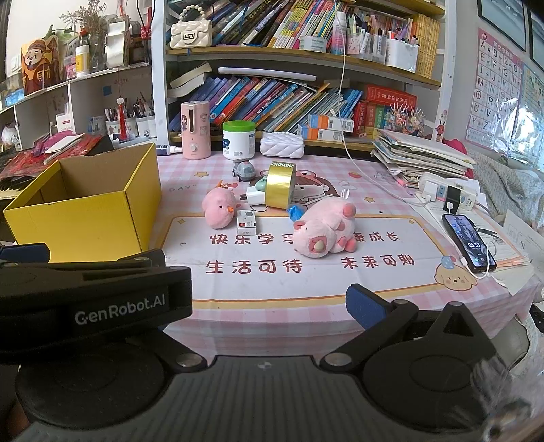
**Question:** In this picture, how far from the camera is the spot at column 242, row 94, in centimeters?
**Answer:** 75.1 cm

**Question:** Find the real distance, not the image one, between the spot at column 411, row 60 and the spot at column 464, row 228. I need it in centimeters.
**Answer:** 56.9 cm

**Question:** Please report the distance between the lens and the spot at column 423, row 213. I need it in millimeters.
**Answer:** 508 mm

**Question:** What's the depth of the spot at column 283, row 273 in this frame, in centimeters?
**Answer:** 34.8 cm

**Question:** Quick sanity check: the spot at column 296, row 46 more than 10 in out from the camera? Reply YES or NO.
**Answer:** YES

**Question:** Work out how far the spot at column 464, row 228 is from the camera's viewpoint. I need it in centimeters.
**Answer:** 41.3 cm

